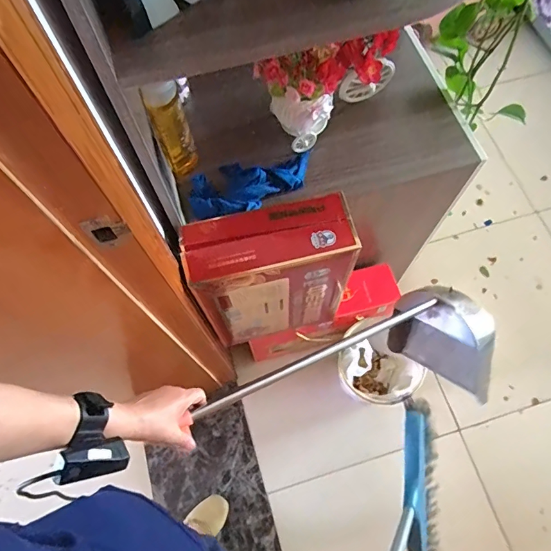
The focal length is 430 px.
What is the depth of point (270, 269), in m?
0.808
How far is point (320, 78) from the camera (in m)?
0.723
